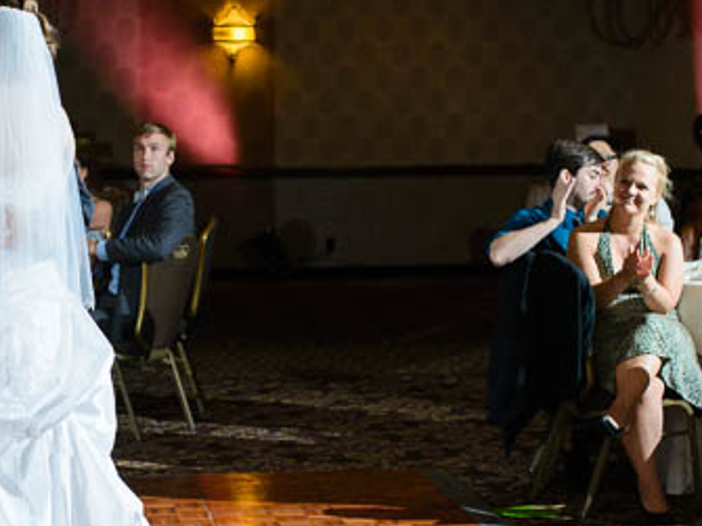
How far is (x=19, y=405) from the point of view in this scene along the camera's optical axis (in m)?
3.87

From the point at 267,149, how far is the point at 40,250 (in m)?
11.4

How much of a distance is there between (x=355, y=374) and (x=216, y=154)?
5.87 meters

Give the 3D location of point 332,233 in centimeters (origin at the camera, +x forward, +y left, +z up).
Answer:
(1544, 16, 25)

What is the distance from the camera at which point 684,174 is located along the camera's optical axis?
49.1 ft

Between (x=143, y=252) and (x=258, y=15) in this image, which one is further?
(x=258, y=15)

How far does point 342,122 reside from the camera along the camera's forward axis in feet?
50.6

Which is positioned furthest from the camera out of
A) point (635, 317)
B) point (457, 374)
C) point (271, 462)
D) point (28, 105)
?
point (457, 374)

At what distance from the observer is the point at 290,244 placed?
15.4 metres

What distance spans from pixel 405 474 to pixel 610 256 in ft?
4.18

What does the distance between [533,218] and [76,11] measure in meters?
9.14

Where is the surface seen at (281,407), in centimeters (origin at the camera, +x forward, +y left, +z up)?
(854, 33, -68)

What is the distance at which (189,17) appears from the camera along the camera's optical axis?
49.6 ft

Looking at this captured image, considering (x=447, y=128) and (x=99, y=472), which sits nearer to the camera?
(x=99, y=472)

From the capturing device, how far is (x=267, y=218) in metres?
15.3

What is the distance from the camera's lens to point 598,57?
15.7 m

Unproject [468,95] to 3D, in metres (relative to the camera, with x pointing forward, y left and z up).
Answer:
(15.60, -1.00, 1.43)

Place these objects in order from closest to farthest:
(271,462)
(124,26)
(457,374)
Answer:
(271,462) → (457,374) → (124,26)

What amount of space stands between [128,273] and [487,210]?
8.34m

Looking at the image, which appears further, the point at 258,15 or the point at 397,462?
the point at 258,15

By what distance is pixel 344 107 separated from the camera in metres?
15.4

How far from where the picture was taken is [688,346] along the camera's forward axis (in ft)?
20.1

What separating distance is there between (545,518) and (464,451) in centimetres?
135
